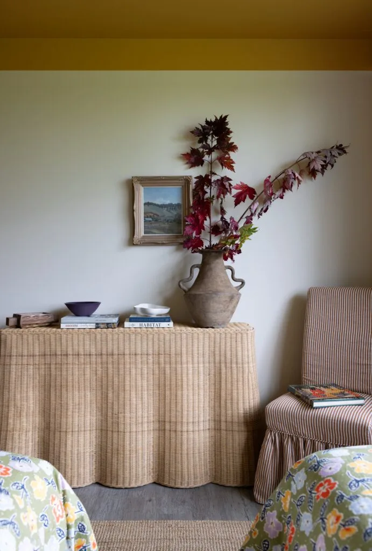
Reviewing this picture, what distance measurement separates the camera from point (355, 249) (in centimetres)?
282

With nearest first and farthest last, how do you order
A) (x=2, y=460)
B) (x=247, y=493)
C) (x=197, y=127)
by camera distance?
(x=2, y=460)
(x=247, y=493)
(x=197, y=127)

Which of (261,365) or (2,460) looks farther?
(261,365)

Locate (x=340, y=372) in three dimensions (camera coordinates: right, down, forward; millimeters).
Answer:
(873, 546, 2521)

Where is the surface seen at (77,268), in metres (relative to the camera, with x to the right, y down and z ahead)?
(-0.68, -0.04, 2.79)

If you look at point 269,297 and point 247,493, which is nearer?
point 247,493

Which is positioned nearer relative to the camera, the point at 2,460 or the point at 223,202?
the point at 2,460

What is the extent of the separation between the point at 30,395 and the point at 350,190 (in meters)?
2.27

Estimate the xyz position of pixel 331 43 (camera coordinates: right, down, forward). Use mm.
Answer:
(919, -1466, 2822)

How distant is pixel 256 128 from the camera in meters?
2.81

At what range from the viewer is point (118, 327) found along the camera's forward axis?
2561mm

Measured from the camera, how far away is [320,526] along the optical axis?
112 cm

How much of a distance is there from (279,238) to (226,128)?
752 millimetres

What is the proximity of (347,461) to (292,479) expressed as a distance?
0.22 m

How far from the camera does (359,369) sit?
8.11ft

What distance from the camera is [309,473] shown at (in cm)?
132

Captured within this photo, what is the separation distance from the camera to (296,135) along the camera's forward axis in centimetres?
282

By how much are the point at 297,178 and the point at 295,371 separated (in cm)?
120

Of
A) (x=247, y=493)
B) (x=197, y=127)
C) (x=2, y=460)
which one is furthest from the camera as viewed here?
(x=197, y=127)

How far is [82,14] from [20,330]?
6.00 ft

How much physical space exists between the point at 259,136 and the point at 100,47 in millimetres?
1141

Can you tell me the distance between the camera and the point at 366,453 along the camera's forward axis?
4.33ft

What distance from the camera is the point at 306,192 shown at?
282 centimetres
